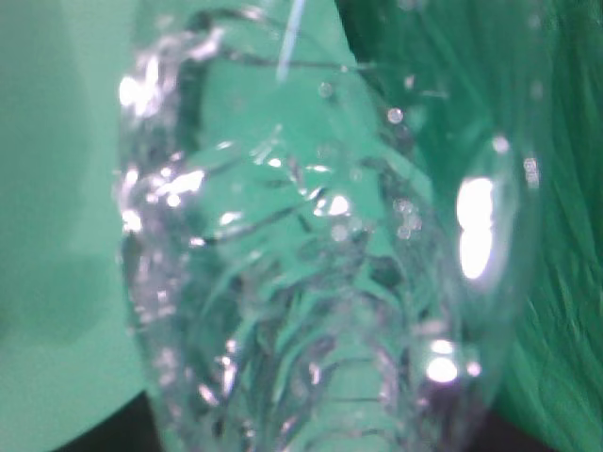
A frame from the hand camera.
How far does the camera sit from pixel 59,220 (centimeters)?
22.0 cm
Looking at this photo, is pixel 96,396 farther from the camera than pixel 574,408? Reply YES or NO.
NO
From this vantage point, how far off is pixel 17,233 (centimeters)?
20.6 cm
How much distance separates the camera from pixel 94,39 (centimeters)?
25.4 cm
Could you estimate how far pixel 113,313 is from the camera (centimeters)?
22.7 cm
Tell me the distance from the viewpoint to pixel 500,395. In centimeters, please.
40.7 cm
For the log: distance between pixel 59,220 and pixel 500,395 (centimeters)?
37.8 cm
